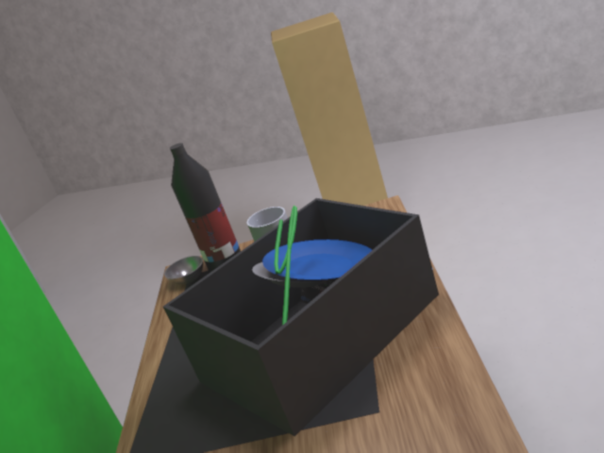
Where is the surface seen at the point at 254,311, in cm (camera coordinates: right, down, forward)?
(-8.9, 16.0, 120.2)

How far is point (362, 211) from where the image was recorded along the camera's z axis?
3.870 feet

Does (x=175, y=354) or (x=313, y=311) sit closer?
(x=313, y=311)

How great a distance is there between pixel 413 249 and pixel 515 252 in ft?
4.502

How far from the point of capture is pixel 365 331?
1.034 metres

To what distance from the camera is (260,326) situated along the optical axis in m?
1.216

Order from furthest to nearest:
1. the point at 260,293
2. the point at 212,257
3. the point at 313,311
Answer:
the point at 212,257, the point at 260,293, the point at 313,311

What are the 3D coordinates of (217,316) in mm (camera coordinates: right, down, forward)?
(-151, 161, 1147)

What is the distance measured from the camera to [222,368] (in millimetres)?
1029

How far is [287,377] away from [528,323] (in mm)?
1270

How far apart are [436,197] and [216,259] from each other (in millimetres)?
1658

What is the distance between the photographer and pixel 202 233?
1.431m

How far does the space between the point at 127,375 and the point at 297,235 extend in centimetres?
142.7

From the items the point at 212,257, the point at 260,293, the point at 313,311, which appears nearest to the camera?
the point at 313,311

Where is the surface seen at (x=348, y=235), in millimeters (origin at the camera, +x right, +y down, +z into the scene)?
(92, 18, 1251)

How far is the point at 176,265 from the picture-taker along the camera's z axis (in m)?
1.535

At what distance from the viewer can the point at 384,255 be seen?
1039 millimetres

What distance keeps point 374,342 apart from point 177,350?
1.386 feet

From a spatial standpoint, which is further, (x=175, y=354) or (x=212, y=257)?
(x=212, y=257)

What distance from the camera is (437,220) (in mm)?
2708

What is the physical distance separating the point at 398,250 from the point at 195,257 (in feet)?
2.053

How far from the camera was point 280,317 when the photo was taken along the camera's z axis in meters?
1.247

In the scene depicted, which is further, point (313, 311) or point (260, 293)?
point (260, 293)
